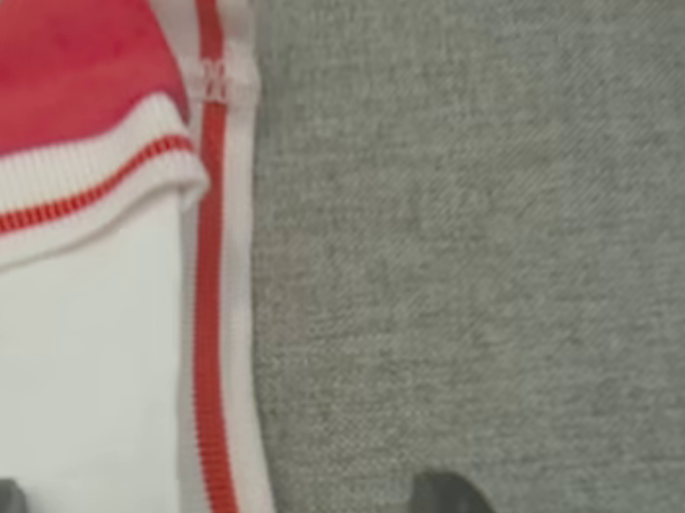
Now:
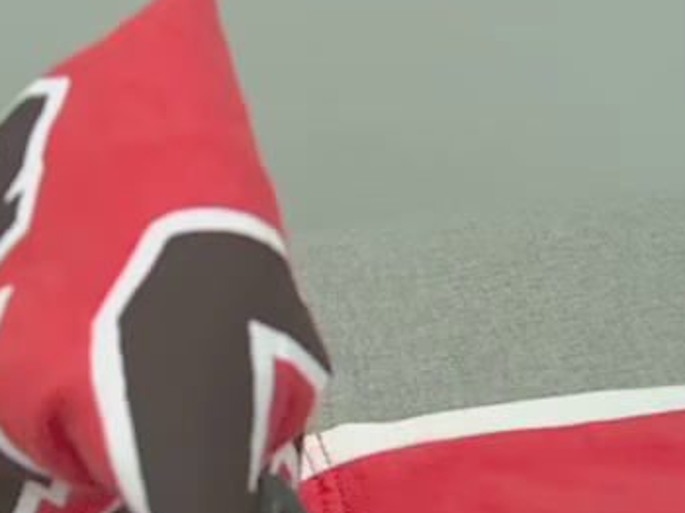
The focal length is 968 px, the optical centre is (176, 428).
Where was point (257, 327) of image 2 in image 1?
moved
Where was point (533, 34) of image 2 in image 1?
out of view
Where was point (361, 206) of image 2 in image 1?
out of view
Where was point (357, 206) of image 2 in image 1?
out of view
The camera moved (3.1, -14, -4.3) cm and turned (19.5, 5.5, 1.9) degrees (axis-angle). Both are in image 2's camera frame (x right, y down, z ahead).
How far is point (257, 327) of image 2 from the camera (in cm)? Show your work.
In image 1: it moved, so can't triangulate
Depth ≈ 10.0 cm
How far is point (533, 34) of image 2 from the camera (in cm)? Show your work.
In image 1: out of view, so can't triangulate
Depth ≈ 61.1 cm
